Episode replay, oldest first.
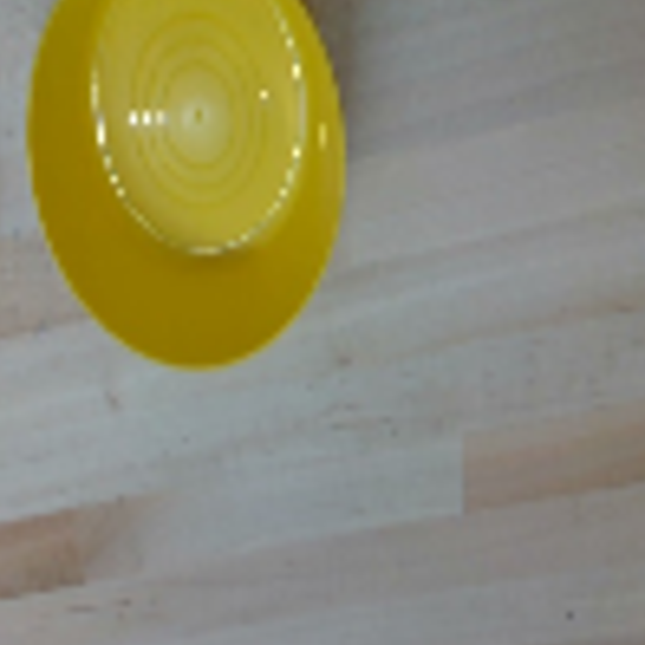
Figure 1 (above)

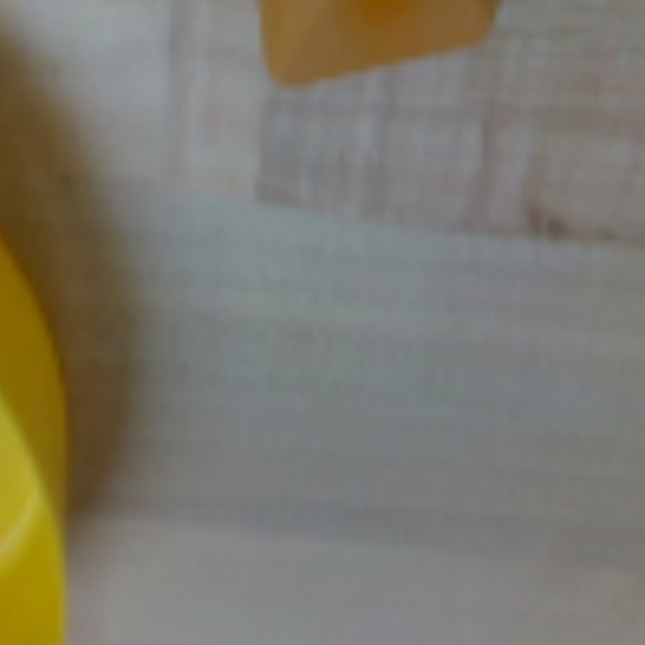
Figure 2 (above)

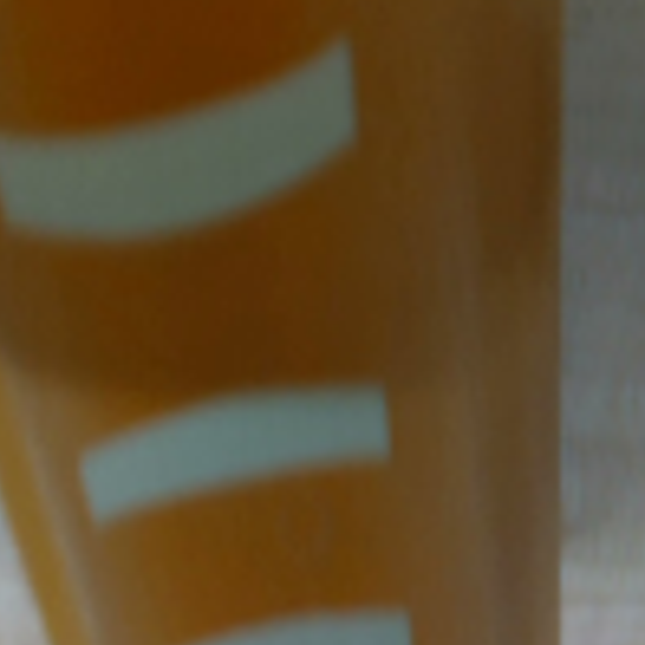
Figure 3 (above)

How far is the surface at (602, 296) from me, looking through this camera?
Looks like 7.8 centimetres.
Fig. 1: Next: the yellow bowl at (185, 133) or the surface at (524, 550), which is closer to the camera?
It's the yellow bowl at (185, 133).
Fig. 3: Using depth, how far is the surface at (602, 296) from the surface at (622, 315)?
approx 0.3 centimetres
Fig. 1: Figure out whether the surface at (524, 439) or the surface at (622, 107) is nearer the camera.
The surface at (622, 107), I think.
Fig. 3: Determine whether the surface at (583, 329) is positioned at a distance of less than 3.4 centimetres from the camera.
No
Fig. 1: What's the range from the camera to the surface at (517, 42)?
I'd say 31.1 centimetres.
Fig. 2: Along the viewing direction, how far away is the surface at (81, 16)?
That's 16.5 centimetres.
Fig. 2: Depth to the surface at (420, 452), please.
The camera is 20.6 centimetres from the surface at (420, 452).
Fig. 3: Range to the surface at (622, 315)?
Approximately 7.9 centimetres.
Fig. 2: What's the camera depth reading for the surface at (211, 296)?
Maybe 18.8 centimetres.
